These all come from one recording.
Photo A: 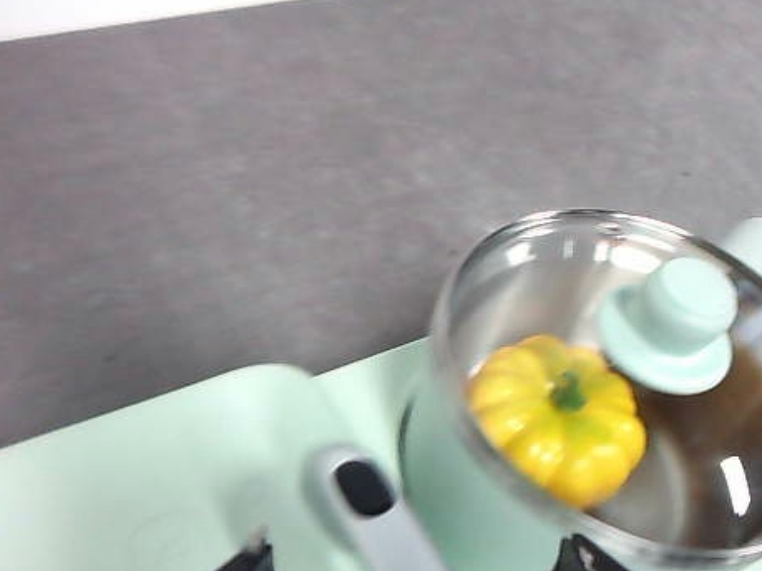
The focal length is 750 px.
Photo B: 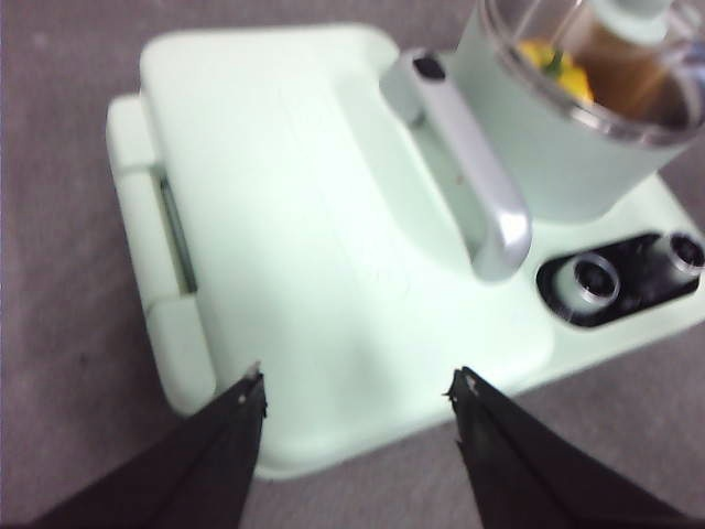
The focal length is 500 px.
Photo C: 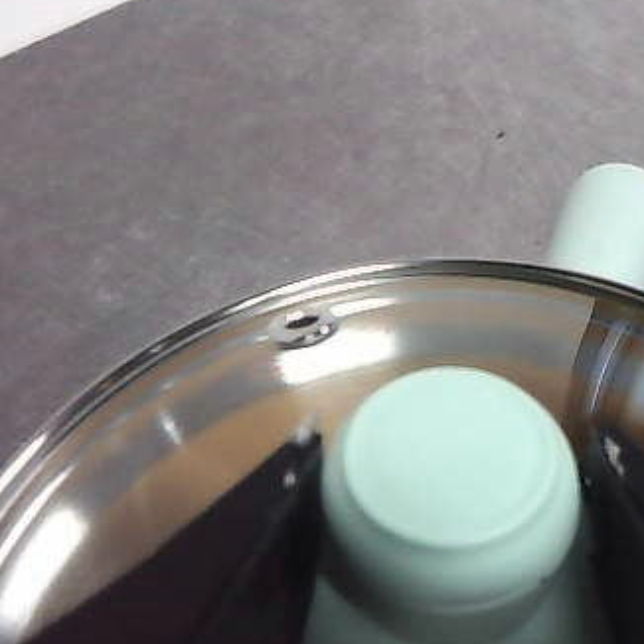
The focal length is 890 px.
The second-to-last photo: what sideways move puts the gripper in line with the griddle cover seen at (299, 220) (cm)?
3.1 centimetres to the left or so.

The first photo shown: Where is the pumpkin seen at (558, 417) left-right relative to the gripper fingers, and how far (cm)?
5.8 centimetres to the right.

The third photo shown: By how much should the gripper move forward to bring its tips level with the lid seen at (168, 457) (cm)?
Looks like 1.2 centimetres.

